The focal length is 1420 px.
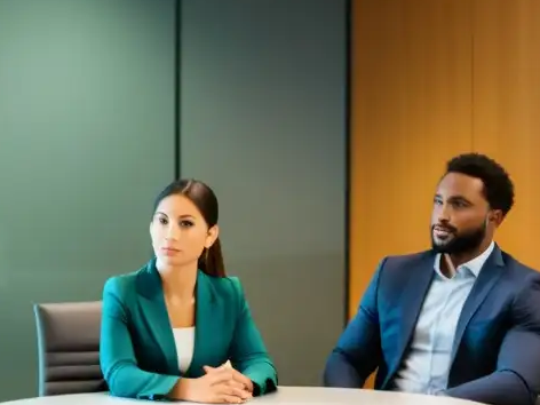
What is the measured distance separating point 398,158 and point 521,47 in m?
1.08

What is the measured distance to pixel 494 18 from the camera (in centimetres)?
731

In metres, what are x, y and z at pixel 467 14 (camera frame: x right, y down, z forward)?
(1.03, -0.98, 7.48)

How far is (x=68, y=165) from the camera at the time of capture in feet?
23.7

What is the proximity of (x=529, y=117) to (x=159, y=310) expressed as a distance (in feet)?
10.3

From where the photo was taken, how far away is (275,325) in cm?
799

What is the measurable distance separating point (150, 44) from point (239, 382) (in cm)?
354

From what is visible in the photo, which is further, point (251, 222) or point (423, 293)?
point (251, 222)

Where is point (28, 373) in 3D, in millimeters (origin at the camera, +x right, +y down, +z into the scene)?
(-1218, 860, 7116)

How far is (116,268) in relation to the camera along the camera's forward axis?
7377 millimetres

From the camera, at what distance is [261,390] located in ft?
14.5

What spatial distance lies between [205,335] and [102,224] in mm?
2830

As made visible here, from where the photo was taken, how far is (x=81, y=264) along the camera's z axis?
7.27 m

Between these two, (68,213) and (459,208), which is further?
(68,213)

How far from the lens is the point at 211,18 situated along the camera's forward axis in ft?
25.4

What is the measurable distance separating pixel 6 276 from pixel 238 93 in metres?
1.70

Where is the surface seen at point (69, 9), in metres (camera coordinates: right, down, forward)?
(-1.01, -0.97, 7.22)

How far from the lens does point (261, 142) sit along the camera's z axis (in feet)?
26.0

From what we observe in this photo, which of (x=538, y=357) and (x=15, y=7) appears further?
(x=15, y=7)

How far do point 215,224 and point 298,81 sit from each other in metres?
3.46

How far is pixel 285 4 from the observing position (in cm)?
800
